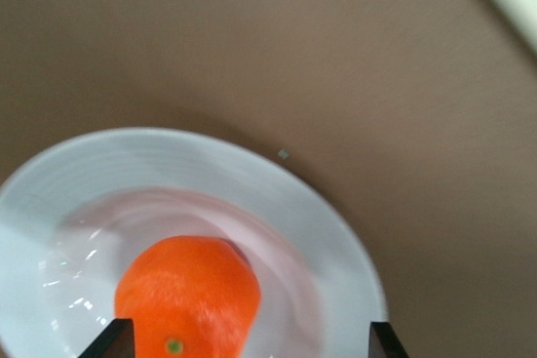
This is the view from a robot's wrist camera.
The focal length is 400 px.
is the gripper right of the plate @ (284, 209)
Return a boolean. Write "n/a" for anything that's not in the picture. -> false
